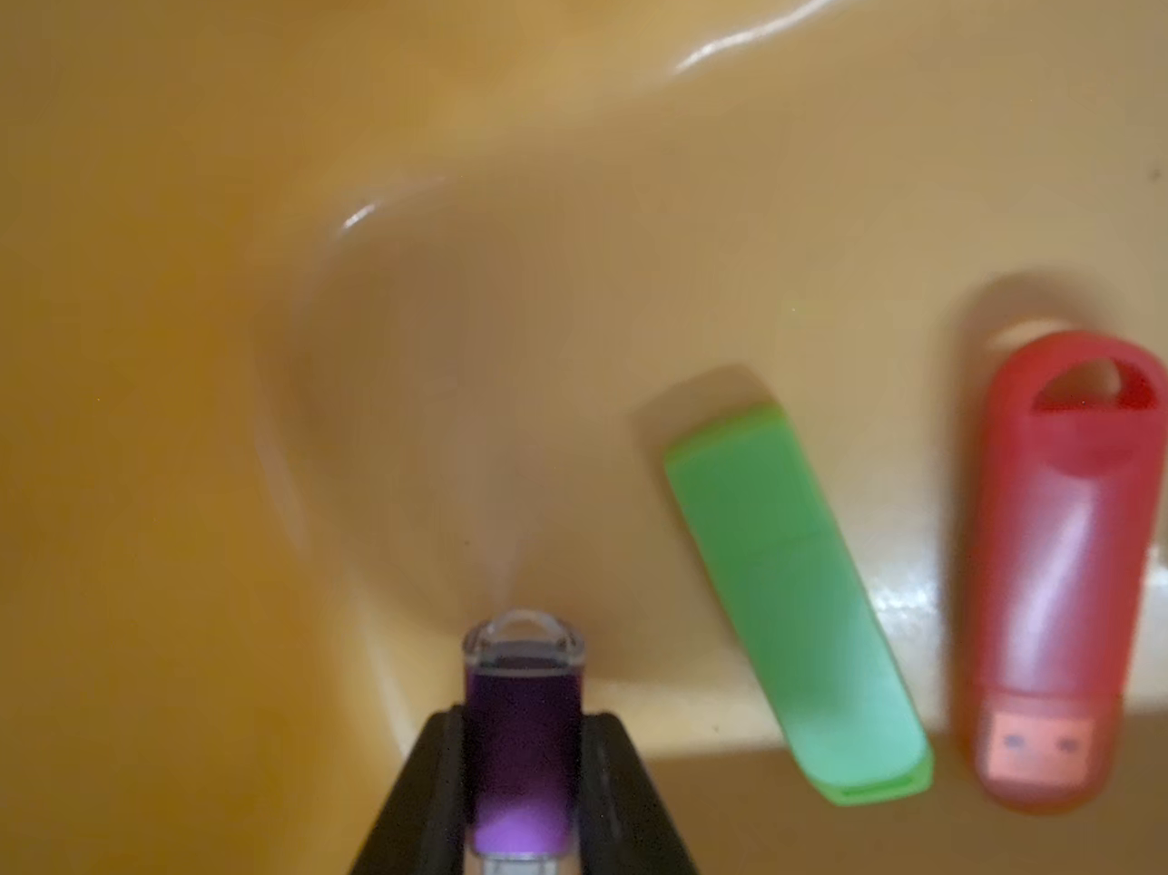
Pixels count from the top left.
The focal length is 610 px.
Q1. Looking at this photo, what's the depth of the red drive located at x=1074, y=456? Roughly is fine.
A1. About 73 mm

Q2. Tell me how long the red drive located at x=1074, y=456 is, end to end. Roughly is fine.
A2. About 64 mm

